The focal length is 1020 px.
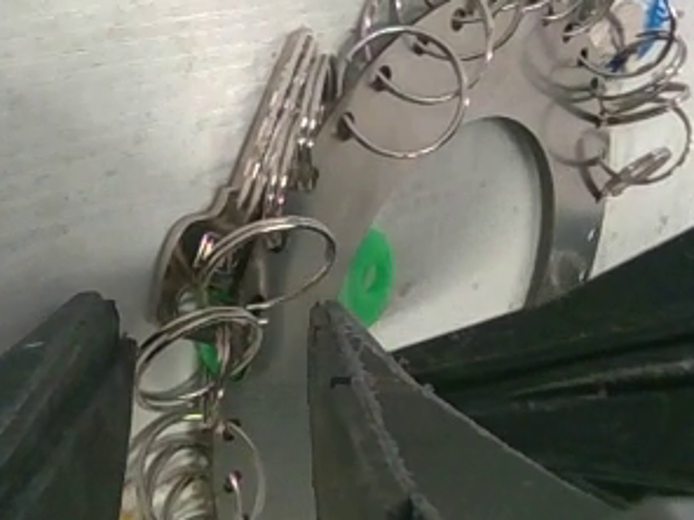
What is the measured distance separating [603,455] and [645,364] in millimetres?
14

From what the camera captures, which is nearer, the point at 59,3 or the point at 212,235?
the point at 59,3

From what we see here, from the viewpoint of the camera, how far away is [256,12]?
0.15m

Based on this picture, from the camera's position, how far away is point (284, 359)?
177 millimetres

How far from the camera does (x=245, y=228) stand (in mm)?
162

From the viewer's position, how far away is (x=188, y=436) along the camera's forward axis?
0.563 ft

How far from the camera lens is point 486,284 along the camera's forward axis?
0.24 metres

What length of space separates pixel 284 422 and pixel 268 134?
0.05 m

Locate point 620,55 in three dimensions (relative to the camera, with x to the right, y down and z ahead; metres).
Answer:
(0.063, -0.048, 0.242)

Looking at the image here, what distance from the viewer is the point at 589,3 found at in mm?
227

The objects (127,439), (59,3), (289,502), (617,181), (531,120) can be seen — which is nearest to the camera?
(59,3)

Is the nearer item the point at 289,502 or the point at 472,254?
the point at 289,502

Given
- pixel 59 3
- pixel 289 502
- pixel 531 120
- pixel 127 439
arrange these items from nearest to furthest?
pixel 59 3 → pixel 127 439 → pixel 289 502 → pixel 531 120

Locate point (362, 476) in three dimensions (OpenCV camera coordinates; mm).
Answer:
(1, 18, 84)

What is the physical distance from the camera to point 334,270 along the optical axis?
0.18 metres

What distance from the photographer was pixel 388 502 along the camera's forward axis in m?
0.08

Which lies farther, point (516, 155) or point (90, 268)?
point (516, 155)

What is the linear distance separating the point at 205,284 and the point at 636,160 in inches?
6.24

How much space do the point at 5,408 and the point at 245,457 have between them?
3.41 inches

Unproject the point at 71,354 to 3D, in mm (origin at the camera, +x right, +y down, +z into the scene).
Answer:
(-31, 11, 113)

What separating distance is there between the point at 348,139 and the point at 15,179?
6.3 centimetres

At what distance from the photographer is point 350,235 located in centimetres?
18.1
